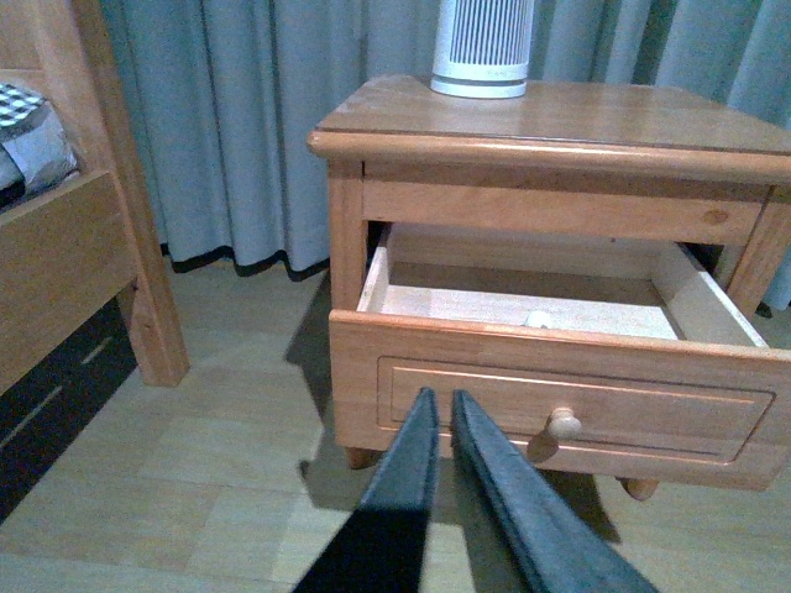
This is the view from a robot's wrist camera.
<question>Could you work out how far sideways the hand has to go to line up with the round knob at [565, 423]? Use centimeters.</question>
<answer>12.3 right</answer>
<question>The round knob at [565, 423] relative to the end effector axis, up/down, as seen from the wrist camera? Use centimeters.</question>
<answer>20.1 down</answer>
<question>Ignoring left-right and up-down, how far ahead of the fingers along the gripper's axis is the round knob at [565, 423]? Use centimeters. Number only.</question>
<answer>20.5</answer>
